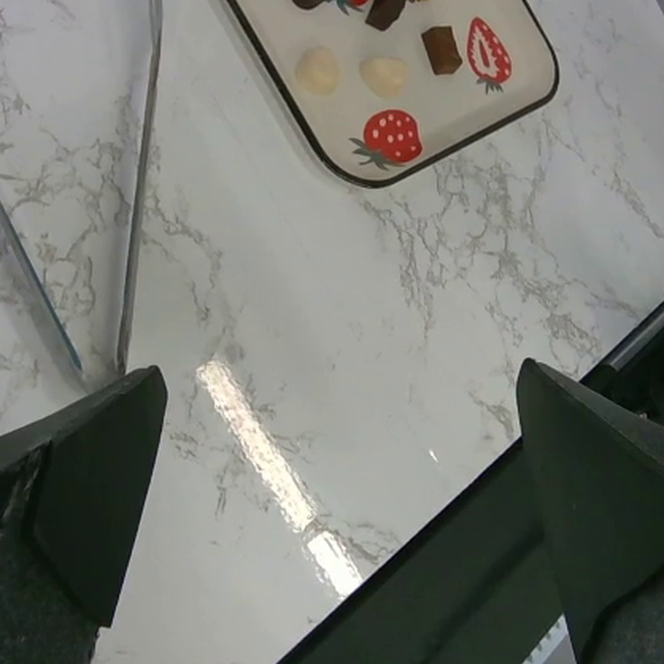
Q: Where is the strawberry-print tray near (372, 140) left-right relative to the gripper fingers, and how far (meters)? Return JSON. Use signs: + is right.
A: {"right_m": 0.023}
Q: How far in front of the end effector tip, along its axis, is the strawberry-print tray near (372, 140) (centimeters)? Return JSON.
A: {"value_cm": 30.1}
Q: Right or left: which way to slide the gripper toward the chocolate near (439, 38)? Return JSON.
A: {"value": "right"}
